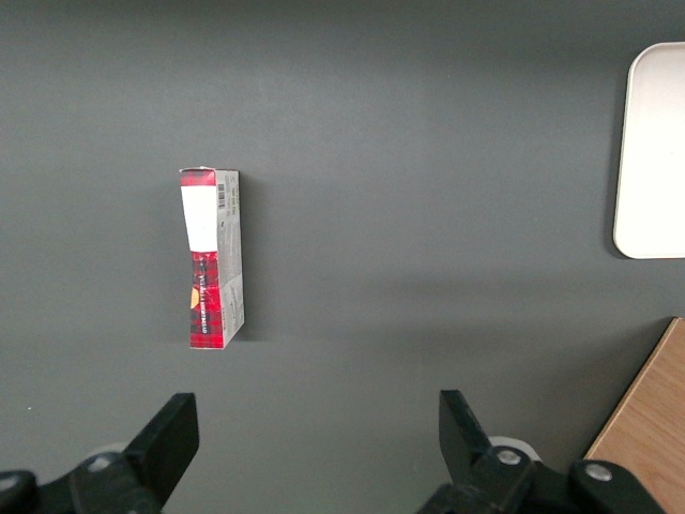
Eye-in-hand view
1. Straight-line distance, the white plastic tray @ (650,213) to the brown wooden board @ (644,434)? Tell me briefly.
Somewhere around 28.4 cm.
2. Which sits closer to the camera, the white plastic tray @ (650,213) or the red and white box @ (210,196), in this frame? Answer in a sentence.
I'd say the red and white box.
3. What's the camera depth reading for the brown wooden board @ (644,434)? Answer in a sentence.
It's 52.9 cm away.
